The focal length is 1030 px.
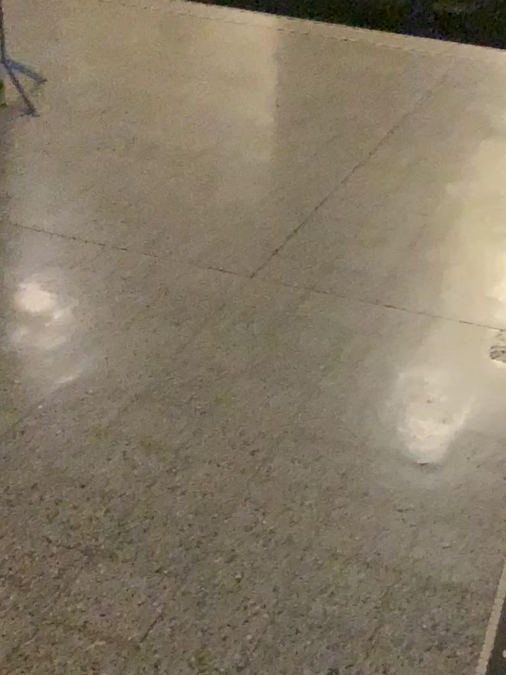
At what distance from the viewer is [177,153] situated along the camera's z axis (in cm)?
431

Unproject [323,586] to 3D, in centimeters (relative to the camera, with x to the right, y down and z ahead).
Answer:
(14, 50, 205)

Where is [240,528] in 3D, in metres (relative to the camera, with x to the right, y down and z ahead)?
(-0.03, 0.41, 2.20)

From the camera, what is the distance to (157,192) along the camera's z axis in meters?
3.92

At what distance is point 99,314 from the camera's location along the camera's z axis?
304 centimetres

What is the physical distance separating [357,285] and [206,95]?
6.92ft

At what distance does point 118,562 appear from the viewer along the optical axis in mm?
2088

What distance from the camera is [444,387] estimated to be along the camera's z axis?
277 centimetres

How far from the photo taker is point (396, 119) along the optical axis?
493cm

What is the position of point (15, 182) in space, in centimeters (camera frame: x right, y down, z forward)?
(-87, -56, 391)

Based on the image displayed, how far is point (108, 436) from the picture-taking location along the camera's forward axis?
2.50m

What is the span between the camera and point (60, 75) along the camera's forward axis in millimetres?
5159

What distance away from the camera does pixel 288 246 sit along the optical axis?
11.6ft
